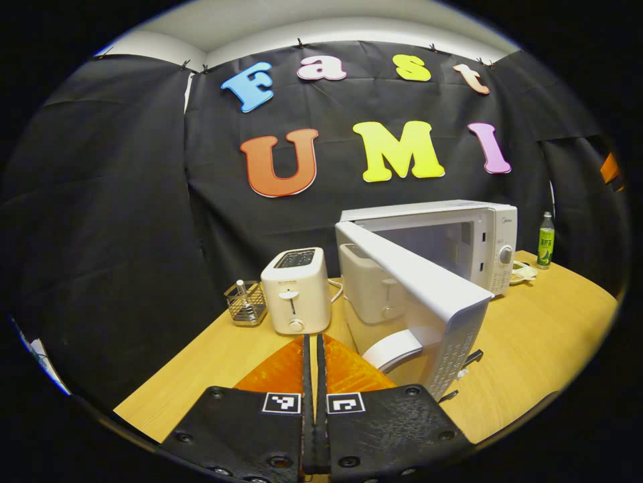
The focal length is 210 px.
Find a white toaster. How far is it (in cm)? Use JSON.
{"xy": [295, 290], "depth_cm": 38.4}
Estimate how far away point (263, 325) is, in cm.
46.3
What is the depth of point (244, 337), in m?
0.409
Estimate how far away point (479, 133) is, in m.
0.609
